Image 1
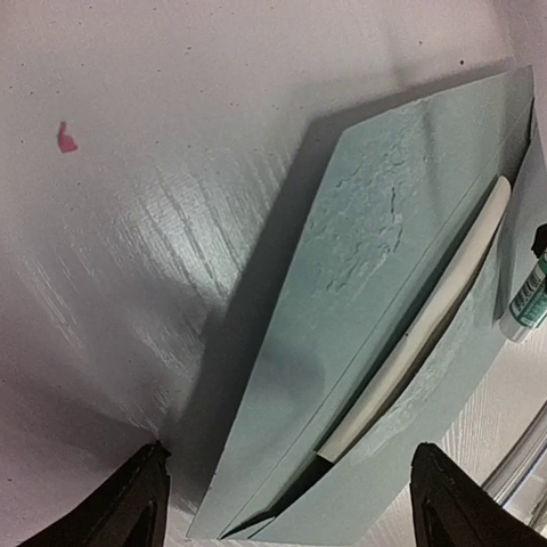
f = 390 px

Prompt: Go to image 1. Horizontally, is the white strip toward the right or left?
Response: Right.

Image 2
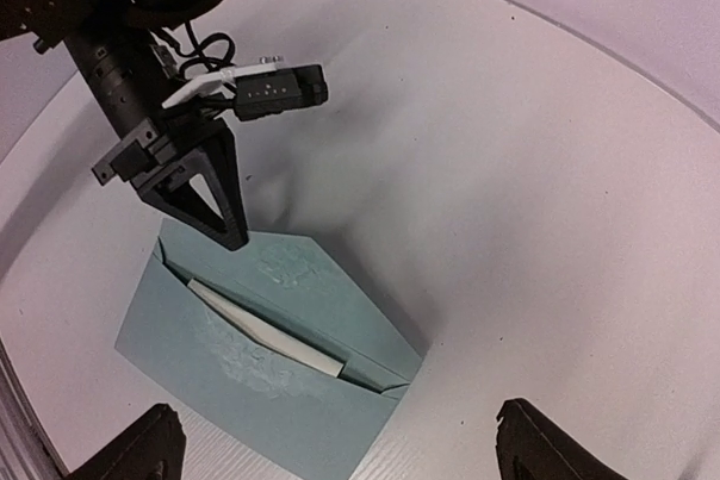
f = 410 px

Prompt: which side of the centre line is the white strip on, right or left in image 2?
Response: Left.

